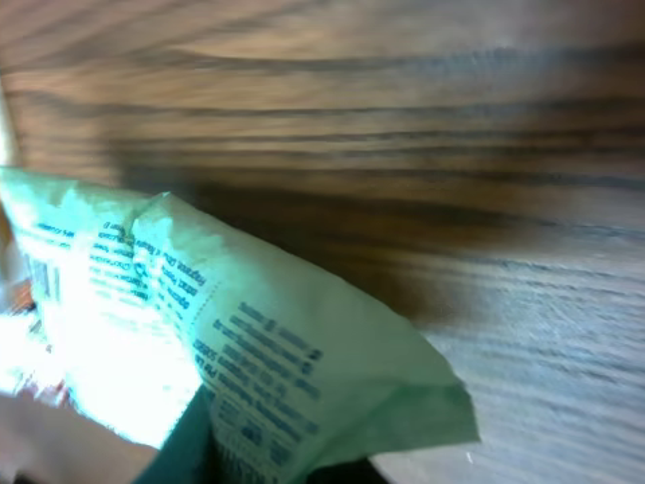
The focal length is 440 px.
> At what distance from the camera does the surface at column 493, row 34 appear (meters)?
I'd say 0.078 m.
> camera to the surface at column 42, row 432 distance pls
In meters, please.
It's roughly 0.309 m from the lens.
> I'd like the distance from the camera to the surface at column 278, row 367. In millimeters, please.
Roughly 67 mm from the viewpoint.
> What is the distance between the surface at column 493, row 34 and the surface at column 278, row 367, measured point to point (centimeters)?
I'd say 6.7 cm.
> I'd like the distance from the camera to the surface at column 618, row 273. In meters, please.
0.088 m from the camera.
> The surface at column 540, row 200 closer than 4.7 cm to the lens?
no
